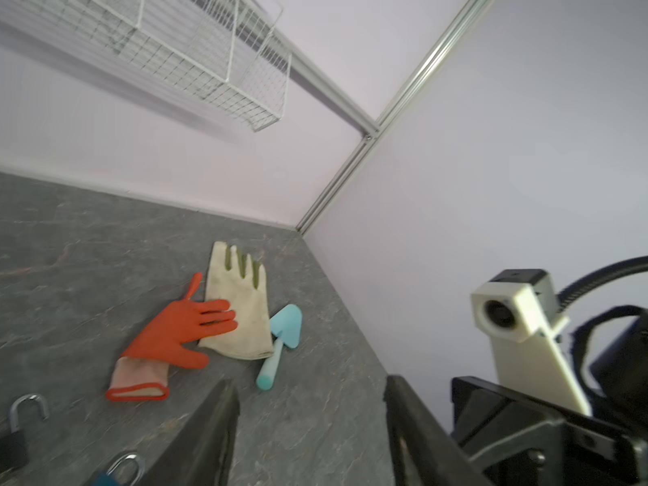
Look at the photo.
1. If someone said the camera shows the orange glove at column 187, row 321 on the gripper's right, would you agree or disagree?
disagree
2. If you slide a card upward over the picture from the bottom, which of the blue padlock or the orange glove disappears sooner?
the blue padlock
3. The blue padlock would end up on which side, left or right, if the picture were turned through 180°?
right
4. Rotating the image by a half turn, which half holds the blue padlock, left or right?
right
5. Hand placement for shoving the orange glove toward the gripper: right or left side of it, from the camera's view?
left
6. Going from the top of the image toward the bottom, which do you get to later: the blue padlock or the orange glove?
the blue padlock
